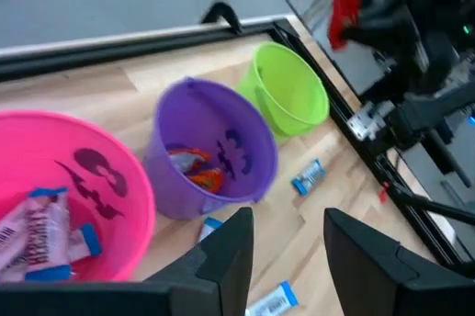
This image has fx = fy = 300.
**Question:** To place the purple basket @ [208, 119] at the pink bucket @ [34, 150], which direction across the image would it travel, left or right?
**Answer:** left

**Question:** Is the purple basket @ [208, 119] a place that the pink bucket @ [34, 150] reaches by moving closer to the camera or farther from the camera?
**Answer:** farther

